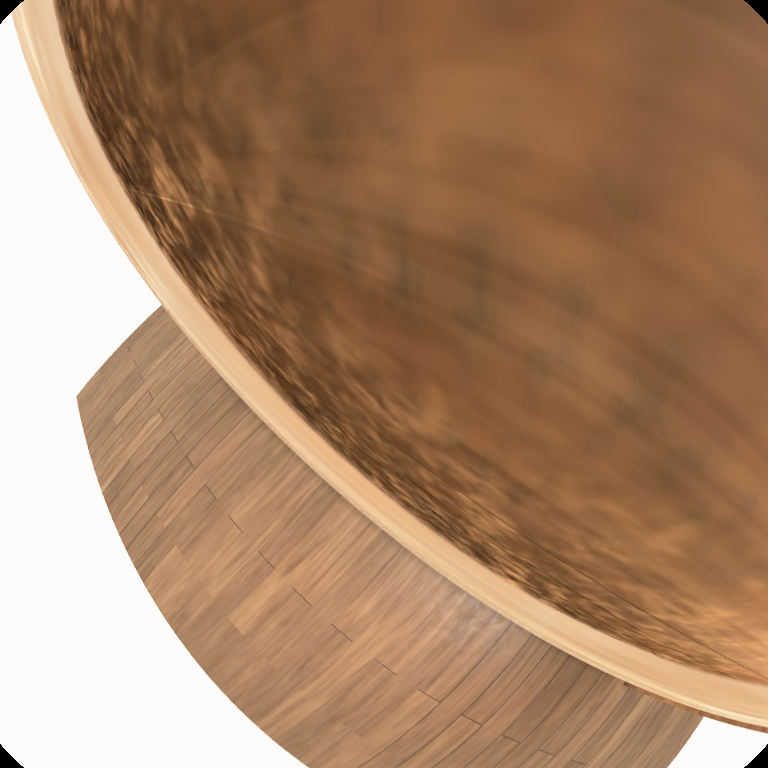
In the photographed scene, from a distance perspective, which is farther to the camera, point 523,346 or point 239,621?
point 239,621

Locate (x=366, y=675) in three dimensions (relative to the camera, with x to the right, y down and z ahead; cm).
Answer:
(-7.9, 132.3, 100.9)

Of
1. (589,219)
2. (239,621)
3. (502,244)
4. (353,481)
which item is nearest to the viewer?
(353,481)

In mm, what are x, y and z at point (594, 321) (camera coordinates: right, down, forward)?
(64, -19, 81)

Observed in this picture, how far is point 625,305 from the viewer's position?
0.226ft

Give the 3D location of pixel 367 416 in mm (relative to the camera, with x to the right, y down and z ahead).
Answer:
(-18, 35, 342)

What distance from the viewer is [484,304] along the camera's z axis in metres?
0.111

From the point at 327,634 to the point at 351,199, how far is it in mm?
1617

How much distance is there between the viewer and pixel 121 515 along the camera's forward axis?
1.475m

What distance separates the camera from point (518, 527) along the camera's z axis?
274 mm

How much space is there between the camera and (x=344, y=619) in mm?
1169

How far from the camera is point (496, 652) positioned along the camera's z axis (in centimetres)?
100.8

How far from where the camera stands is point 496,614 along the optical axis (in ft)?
3.643

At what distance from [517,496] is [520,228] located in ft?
0.669

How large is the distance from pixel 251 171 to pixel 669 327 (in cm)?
20.0

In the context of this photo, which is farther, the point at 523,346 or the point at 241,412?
the point at 241,412

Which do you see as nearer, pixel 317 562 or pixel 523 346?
pixel 523 346

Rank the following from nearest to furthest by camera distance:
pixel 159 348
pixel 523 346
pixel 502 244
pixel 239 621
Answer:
pixel 502 244, pixel 523 346, pixel 239 621, pixel 159 348

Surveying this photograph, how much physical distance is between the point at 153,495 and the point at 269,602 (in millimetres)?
1018

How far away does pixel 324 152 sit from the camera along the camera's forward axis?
100mm

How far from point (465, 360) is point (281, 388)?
1.981 feet

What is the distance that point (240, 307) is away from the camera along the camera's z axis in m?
0.394

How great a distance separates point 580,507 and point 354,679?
154.4 centimetres
